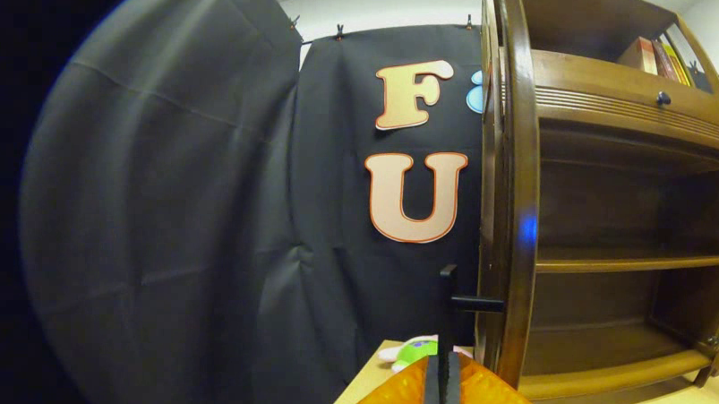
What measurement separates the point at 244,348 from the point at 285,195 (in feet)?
1.736

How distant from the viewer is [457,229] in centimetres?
87.5

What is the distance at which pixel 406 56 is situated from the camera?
0.993 metres

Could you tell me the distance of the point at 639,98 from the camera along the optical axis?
0.261 m

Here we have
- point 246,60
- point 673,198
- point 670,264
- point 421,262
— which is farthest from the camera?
point 421,262

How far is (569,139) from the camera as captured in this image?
35.6cm

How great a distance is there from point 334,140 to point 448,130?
0.403 m

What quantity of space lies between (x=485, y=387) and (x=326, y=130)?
3.363ft

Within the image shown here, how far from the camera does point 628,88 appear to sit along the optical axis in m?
0.270

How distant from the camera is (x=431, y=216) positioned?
90.3 cm

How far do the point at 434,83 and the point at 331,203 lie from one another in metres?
0.600

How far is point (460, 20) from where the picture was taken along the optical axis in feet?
3.235

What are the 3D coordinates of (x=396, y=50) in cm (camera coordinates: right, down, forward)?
(10.1, -70.2, 102.1)

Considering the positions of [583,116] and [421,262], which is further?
[421,262]

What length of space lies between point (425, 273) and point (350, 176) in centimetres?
45.7

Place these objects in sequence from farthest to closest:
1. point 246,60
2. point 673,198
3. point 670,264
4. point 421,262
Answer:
point 421,262, point 246,60, point 673,198, point 670,264

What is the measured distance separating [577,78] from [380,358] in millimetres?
822

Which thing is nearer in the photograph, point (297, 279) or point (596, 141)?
point (596, 141)

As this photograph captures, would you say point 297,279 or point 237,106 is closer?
point 237,106

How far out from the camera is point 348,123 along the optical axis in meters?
1.026

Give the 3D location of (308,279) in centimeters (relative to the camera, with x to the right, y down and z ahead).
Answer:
(-18.1, 28.3, 92.3)

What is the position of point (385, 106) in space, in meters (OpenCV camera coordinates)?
(0.075, -0.388, 0.973)

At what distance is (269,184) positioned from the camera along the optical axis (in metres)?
0.848
